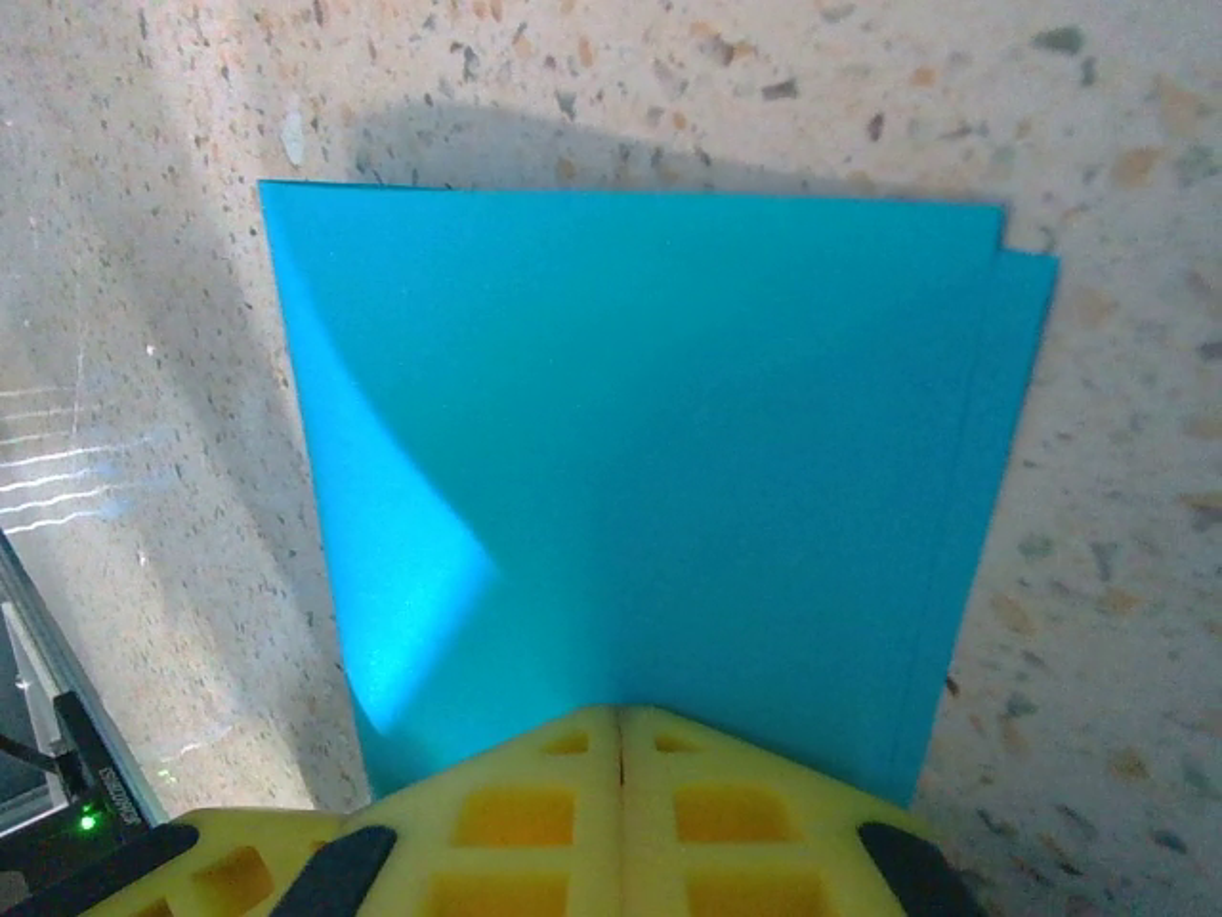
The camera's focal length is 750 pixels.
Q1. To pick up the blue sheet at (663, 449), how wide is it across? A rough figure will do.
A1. 6 centimeters

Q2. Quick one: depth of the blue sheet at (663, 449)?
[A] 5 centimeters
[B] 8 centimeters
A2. [B] 8 centimeters

